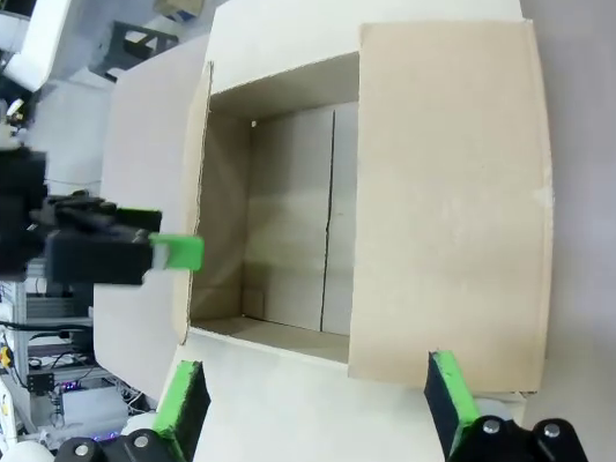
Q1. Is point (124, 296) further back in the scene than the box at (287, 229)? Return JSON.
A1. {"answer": true}

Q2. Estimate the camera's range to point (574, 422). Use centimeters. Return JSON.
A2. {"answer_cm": 27.9}

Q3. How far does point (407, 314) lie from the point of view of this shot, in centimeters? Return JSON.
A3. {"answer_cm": 24.7}

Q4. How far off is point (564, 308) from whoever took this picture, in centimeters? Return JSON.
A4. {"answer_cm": 29.8}

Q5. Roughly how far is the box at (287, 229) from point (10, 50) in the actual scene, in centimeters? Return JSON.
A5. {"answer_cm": 471.4}

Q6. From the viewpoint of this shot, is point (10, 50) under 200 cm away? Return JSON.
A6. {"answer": false}

